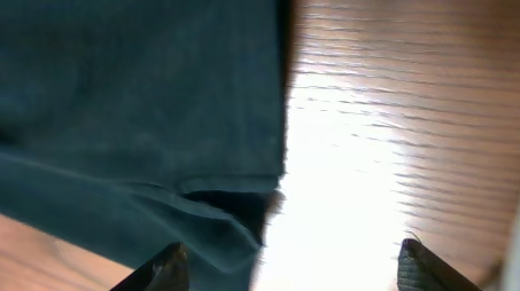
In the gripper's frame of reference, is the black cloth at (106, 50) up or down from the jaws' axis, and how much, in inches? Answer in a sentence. In the tool frame, the vertical correction needed to align with the black cloth at (106, 50) is 1.3 inches up.
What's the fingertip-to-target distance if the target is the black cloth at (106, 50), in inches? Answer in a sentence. The distance separating the black cloth from the fingertips is 5.9 inches.
